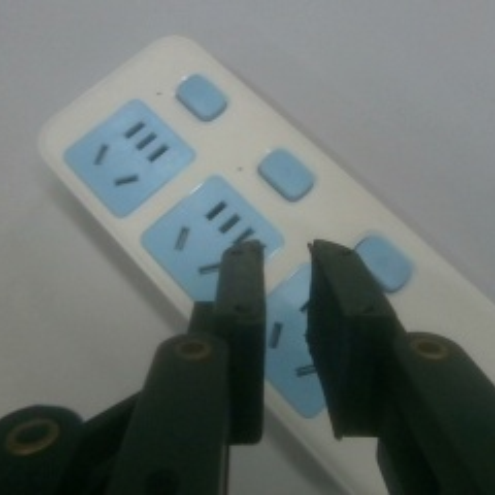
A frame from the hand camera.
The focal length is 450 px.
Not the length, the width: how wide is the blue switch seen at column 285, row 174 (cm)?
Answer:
1.3
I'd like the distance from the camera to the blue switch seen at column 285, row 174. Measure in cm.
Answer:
14.7
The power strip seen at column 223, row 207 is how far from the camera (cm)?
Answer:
14.6
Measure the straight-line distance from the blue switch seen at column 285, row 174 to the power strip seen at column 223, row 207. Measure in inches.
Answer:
0.9
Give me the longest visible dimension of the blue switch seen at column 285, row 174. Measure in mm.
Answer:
19
